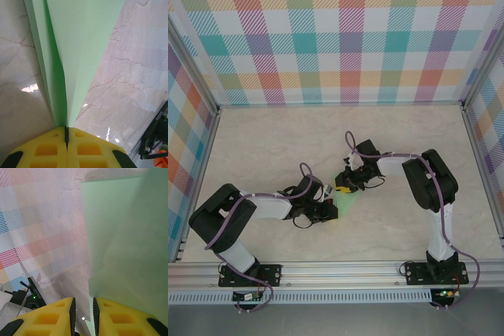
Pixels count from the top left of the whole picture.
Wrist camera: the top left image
Q: Need depth of the paper plane near <76, 50> from the camera. (in cm)
A: 8.3 centimetres
Q: Should the arm shift up or down, in the image from its camera, to be aimed at the paper plane near <76, 50>?
A: Up
Q: What's the lateral misalignment of the paper plane near <76, 50> relative to the jaws (cm)?
A: 0.6 centimetres to the right
